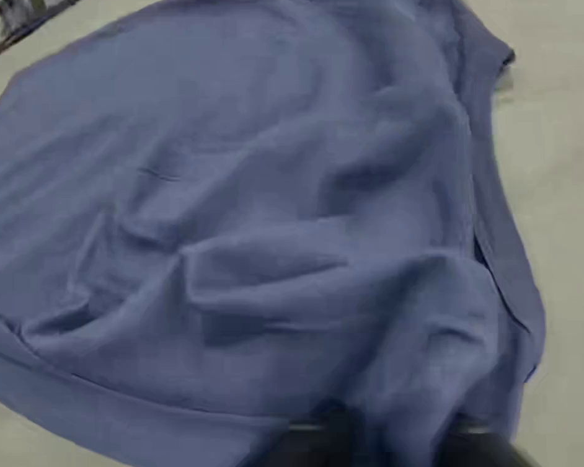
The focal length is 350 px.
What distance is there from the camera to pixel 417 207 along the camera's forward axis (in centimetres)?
20.0

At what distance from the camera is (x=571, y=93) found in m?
0.17

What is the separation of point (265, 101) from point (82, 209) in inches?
6.45

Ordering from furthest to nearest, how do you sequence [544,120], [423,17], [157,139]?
[157,139]
[423,17]
[544,120]

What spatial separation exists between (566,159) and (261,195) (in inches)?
7.21

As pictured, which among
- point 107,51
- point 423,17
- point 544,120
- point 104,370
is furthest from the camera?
point 107,51

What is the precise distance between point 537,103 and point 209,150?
0.761 ft

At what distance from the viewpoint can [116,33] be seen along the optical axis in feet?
1.24

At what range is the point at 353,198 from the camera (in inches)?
8.57

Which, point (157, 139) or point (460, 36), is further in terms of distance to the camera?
point (157, 139)

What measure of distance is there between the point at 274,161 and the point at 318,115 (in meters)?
0.05

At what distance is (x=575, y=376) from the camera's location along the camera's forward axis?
8.9 cm

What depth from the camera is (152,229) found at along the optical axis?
0.755 feet

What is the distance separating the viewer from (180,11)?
0.35m

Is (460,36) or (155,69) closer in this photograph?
(460,36)

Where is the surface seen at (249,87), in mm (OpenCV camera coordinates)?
(-42, -127, 298)

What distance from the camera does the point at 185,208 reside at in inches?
9.12

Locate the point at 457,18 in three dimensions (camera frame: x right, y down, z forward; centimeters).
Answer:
(11.9, -17.5, 22.6)

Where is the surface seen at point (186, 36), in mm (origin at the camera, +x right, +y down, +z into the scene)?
(-112, -187, 307)

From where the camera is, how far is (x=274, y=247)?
200 mm

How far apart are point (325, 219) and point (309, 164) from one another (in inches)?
1.81

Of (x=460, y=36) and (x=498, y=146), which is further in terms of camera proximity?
(x=460, y=36)

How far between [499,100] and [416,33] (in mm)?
141
